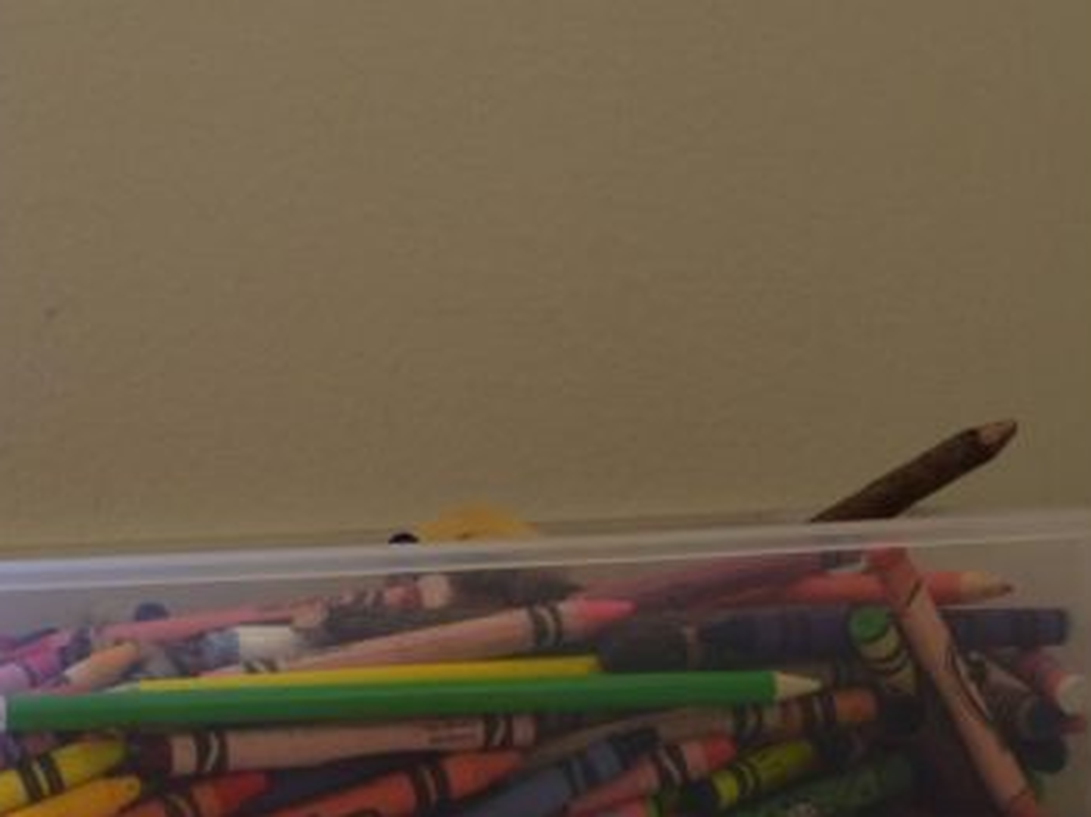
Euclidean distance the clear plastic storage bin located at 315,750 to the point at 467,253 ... 21 centimeters
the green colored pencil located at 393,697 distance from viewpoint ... 84 centimeters
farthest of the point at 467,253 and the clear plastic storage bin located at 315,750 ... the point at 467,253
